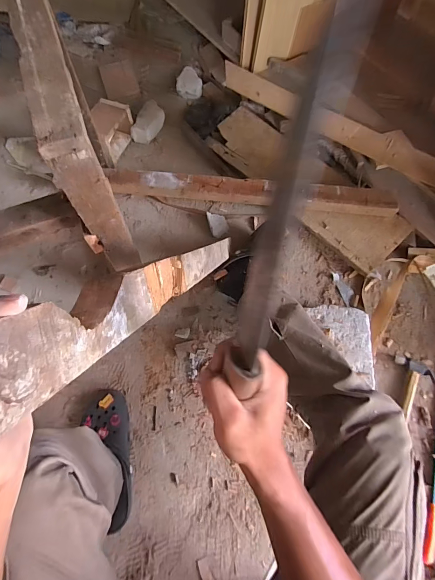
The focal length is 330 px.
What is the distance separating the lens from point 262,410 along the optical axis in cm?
29.2

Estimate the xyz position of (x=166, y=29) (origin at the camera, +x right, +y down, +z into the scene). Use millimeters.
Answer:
(-217, -1113, 1280)

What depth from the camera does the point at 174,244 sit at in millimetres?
972

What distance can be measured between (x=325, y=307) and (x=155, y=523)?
58.9cm

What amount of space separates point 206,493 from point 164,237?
636 millimetres

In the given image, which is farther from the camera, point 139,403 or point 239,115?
point 239,115

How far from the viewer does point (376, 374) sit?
0.829 metres

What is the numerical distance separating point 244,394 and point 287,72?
1219mm

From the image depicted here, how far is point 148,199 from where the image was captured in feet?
3.267

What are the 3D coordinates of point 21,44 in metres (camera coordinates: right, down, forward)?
(-0.280, -0.351, 0.417)

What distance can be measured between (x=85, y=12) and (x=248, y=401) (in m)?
1.766

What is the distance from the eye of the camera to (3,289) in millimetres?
867

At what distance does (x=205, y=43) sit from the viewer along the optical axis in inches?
48.27

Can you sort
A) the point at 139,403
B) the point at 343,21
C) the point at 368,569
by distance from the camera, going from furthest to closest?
the point at 343,21 > the point at 139,403 > the point at 368,569

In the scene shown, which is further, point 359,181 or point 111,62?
point 111,62

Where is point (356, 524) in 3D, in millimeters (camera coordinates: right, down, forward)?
(167, 282, 447)

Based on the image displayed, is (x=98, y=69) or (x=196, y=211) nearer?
(x=196, y=211)

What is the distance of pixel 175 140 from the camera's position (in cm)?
106.3

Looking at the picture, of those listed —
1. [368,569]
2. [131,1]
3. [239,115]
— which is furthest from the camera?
[131,1]

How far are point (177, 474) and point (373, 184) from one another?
0.925 meters

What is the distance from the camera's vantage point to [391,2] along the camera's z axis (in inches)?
49.37

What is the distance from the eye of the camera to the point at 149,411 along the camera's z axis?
0.782m

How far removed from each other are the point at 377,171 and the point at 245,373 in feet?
3.048
